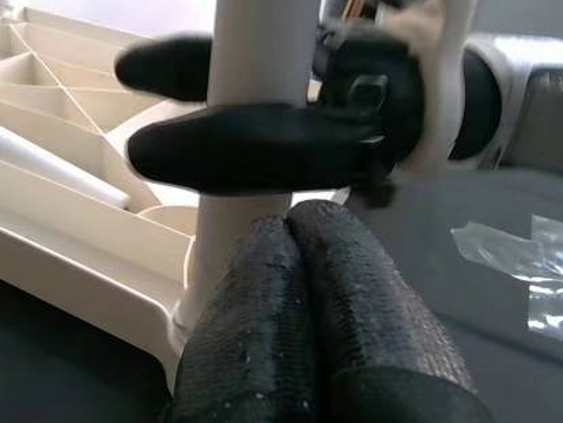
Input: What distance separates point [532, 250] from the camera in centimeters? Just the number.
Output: 43.3
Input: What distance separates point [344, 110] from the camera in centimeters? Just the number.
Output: 17.9
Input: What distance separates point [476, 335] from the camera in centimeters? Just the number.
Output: 34.5
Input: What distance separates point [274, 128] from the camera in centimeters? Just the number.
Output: 15.4
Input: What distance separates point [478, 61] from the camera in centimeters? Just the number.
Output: 21.8
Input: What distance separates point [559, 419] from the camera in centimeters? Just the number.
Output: 30.0
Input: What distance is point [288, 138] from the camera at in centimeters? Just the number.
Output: 15.4
